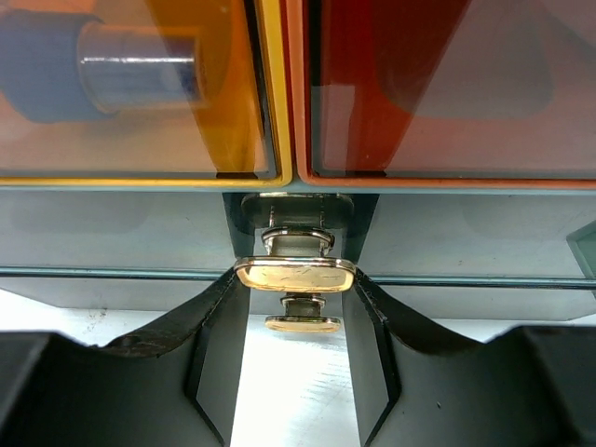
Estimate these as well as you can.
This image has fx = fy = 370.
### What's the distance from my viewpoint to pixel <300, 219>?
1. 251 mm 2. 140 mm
2.

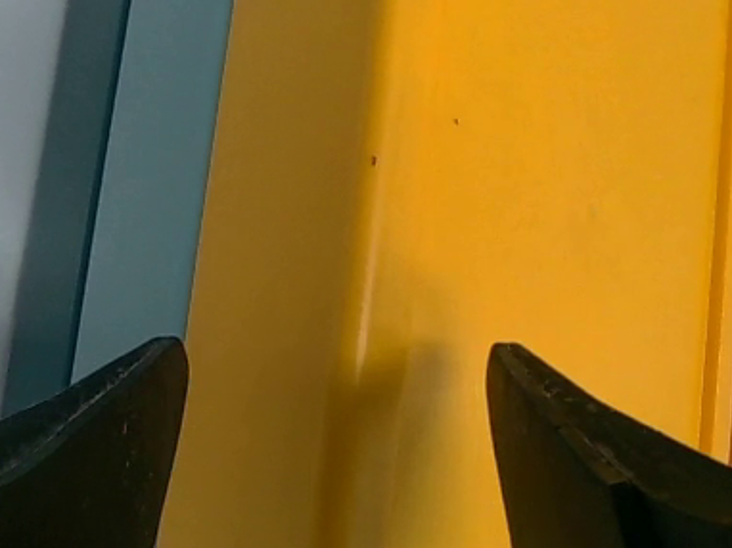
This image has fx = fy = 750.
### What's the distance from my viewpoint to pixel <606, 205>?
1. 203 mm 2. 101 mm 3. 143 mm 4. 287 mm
1.

